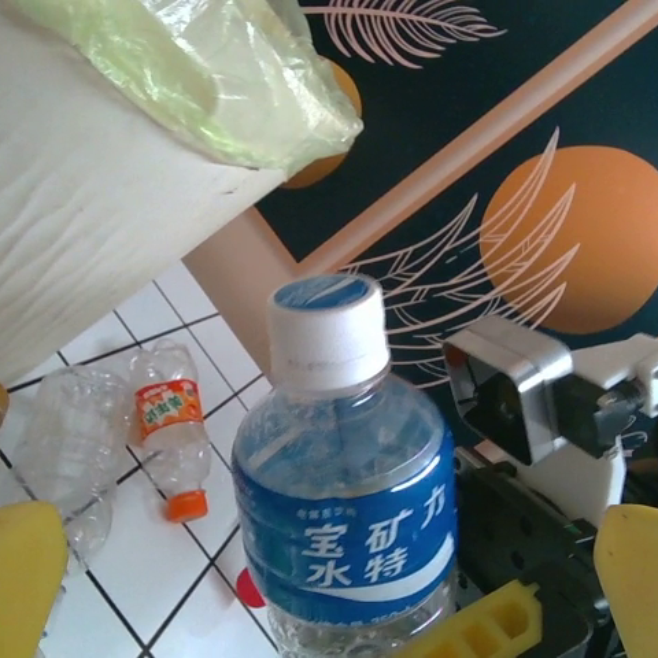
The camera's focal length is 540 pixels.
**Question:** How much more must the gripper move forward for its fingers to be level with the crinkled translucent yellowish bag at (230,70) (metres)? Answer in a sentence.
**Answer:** Moving straight along its axis, the tool tip reaches the level of the crinkled translucent yellowish bag at (230,70) after 0.175 metres.

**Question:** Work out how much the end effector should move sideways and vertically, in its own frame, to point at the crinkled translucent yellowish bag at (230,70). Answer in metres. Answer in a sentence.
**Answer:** The sideways and vertical offset from the gripper's axis to the crinkled translucent yellowish bag at (230,70) is 0.040 metres left and 0.070 metres up.

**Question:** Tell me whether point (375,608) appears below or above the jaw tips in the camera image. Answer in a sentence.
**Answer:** In the camera image, point (375,608) is below the jaw tips.

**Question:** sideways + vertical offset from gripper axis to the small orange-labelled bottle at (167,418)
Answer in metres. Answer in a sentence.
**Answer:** To center the small orange-labelled bottle at (167,418) on the tool axis, the gripper moves 0.130 metres left and 0.189 metres down.

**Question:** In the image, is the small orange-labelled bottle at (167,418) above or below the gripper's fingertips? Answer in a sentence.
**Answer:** The small orange-labelled bottle at (167,418) appears above the gripper's fingertips in the image.

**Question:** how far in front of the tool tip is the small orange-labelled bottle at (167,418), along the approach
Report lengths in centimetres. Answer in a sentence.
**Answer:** In the pointing direction, the distance still to close between the jaws and the small orange-labelled bottle at (167,418) is 29.7 centimetres.

